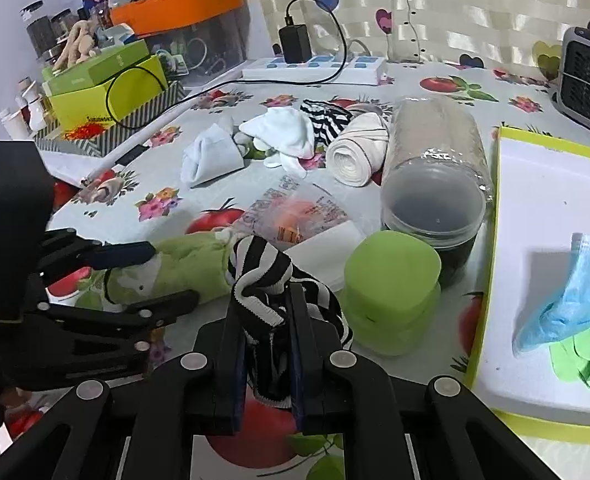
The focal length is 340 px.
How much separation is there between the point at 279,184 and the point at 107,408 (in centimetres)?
28.2

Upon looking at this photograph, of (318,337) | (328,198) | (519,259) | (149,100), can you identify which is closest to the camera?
(318,337)

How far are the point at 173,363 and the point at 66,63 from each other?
3.250ft

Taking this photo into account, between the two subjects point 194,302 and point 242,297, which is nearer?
point 242,297

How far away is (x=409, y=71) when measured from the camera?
0.510 meters

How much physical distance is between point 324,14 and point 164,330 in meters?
0.599

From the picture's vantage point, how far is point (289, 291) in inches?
4.45

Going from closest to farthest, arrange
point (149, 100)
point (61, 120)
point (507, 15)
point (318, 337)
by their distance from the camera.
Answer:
point (318, 337) → point (507, 15) → point (149, 100) → point (61, 120)

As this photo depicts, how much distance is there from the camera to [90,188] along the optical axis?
0.402 m

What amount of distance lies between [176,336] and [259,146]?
21.0 cm

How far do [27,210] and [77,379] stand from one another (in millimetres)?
90

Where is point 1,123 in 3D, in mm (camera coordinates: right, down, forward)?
(-925, -350, 724)

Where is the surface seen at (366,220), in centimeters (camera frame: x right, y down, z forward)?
(6.0, -1.6, 28.0)

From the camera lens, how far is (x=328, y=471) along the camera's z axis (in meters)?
0.152

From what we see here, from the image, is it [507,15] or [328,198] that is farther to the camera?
[507,15]

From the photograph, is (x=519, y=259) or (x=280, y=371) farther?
(x=519, y=259)

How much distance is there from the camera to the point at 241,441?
0.170m

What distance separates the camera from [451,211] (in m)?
0.190

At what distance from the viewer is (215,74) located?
0.656 metres

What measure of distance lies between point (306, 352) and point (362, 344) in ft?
0.416

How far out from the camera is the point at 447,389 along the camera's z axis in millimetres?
71

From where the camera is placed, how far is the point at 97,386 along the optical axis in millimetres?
66

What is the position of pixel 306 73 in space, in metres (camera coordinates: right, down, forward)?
(0.024, -0.276, 0.516)
